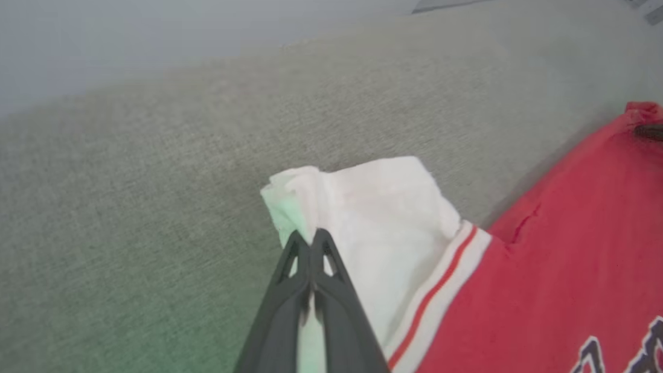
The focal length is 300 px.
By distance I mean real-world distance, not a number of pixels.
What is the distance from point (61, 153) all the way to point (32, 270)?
54mm

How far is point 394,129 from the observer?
196 millimetres

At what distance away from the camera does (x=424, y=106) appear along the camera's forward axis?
0.214 metres

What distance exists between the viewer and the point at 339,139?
178 mm

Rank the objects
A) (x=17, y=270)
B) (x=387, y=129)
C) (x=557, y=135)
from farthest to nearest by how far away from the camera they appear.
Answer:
1. (x=557, y=135)
2. (x=387, y=129)
3. (x=17, y=270)

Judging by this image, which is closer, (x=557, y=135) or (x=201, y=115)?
(x=201, y=115)

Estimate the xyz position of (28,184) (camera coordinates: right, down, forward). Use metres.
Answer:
(-0.135, -0.001, 0.121)

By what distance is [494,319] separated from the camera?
15.4cm

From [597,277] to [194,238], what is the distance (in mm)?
240

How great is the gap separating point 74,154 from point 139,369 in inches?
3.98

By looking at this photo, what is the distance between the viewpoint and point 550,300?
0.563 feet

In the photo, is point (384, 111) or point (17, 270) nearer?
point (17, 270)

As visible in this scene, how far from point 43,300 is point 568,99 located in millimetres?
409

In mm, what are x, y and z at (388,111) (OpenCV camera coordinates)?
(38, -50, 200)

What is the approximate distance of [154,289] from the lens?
0.120m

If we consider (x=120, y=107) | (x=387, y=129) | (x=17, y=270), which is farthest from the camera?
(x=387, y=129)

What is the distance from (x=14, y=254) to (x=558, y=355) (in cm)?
26.2

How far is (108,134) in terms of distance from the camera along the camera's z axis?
0.139 m

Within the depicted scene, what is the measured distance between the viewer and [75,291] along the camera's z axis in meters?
0.112

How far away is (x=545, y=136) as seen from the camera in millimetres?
251

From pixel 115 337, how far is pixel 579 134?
14.34 inches

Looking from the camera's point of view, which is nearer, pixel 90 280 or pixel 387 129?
pixel 90 280

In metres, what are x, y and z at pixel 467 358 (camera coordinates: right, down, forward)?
(0.064, 0.081, 0.141)
